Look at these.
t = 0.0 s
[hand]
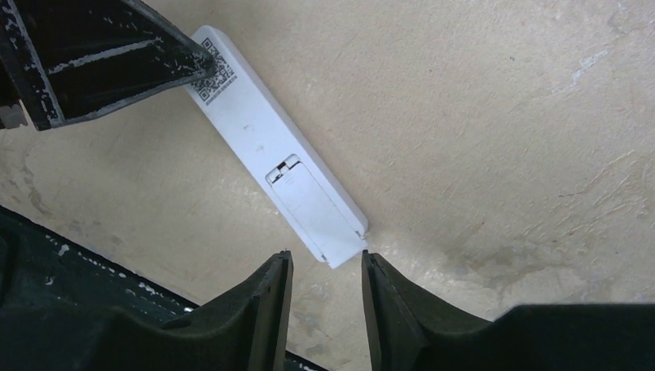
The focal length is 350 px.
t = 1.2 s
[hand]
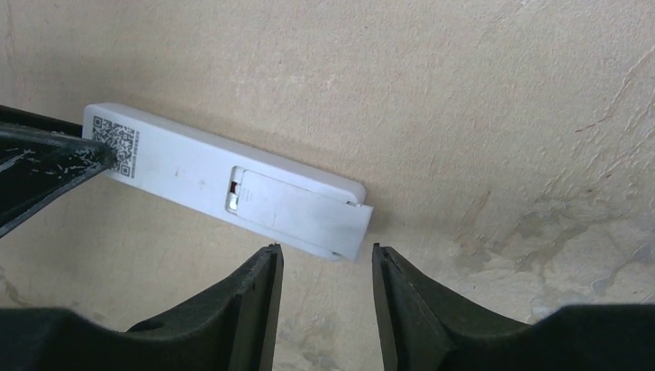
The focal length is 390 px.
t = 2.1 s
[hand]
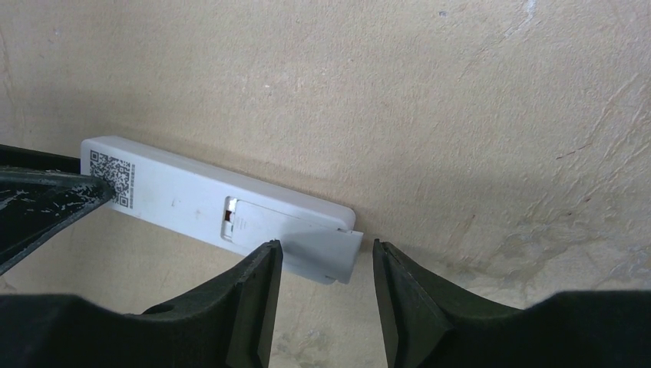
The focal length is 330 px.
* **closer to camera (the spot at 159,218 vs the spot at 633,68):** the spot at 633,68
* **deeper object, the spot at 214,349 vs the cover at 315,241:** the cover at 315,241
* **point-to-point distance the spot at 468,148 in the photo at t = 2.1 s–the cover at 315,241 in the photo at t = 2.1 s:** 8.2 cm
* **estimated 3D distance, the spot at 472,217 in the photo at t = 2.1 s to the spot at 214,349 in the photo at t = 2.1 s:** 12.7 cm
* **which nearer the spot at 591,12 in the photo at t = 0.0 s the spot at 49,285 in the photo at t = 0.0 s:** the spot at 591,12 in the photo at t = 0.0 s
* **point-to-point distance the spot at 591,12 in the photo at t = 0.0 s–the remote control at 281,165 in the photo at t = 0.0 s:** 17.8 cm
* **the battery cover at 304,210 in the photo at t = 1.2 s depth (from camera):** 17.9 cm
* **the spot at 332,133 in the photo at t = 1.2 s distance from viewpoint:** 18.8 cm
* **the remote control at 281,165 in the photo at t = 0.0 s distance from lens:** 20.2 cm
